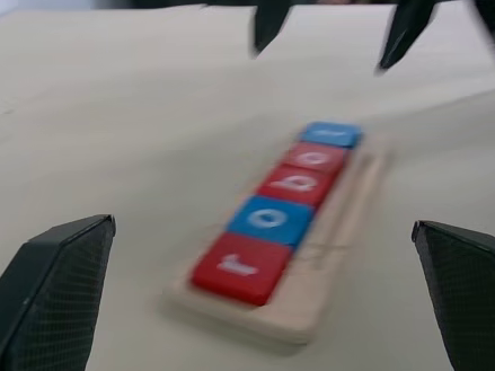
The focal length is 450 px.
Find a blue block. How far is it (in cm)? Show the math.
Pixel: (273, 220)
Edge pixels: (239, 211), (307, 228)
Size in pixels = sqrt((307 - 239)**2 + (228 - 211)**2) = 70 px
True size ~ 3.1 cm
Distance = focal length * true size / size in pixels = 450 * 3.1 / 70 = 19.9 cm
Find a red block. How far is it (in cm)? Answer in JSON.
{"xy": [240, 268], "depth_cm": 16.5}
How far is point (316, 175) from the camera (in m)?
0.22
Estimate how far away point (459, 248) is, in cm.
8.3
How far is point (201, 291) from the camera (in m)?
0.16
